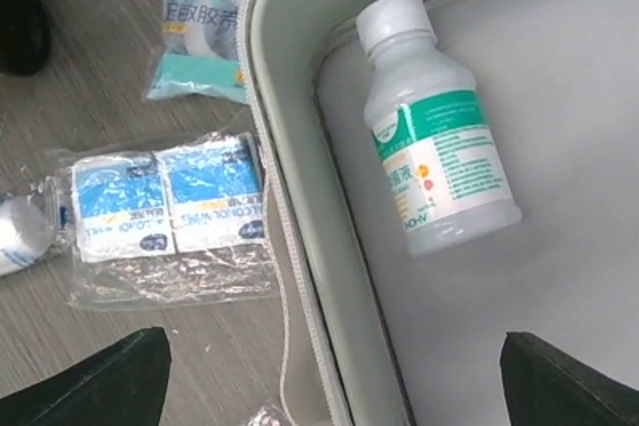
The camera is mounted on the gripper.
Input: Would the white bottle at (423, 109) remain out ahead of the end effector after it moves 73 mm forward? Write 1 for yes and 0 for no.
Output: 1
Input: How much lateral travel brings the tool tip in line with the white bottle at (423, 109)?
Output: right 33 mm
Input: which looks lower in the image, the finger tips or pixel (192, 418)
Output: pixel (192, 418)
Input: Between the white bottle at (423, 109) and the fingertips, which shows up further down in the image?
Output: the fingertips
